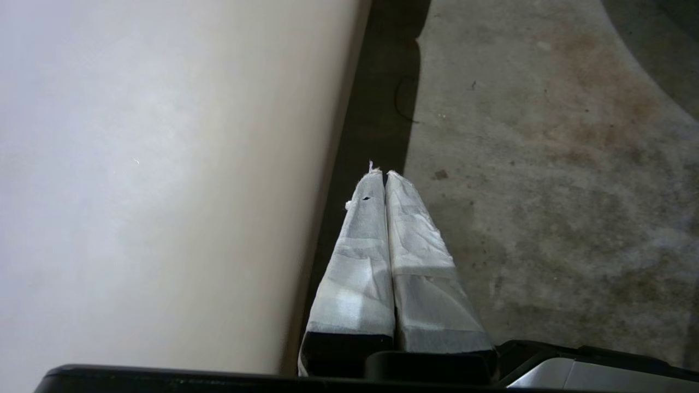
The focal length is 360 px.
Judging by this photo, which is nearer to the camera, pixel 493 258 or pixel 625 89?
pixel 493 258

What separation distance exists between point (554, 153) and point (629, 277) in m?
0.27

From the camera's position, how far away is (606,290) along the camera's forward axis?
0.65 m

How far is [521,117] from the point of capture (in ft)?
2.27

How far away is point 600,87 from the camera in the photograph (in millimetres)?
706

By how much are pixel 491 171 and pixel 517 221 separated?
10.4cm

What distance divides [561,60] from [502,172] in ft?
0.90

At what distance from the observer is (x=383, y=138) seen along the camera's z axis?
672mm

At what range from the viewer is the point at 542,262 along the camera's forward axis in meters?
0.65

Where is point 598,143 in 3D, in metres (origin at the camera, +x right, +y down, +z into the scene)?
(0.488, -0.118, 0.689)

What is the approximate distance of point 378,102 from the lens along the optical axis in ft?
2.24

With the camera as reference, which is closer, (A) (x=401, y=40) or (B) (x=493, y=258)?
(B) (x=493, y=258)

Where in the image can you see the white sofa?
(164, 164)

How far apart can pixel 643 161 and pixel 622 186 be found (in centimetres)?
7.1

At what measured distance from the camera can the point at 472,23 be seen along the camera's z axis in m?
0.72

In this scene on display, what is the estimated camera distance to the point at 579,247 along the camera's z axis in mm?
656

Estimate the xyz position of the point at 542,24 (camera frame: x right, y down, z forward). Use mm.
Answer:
(397, -371, 723)
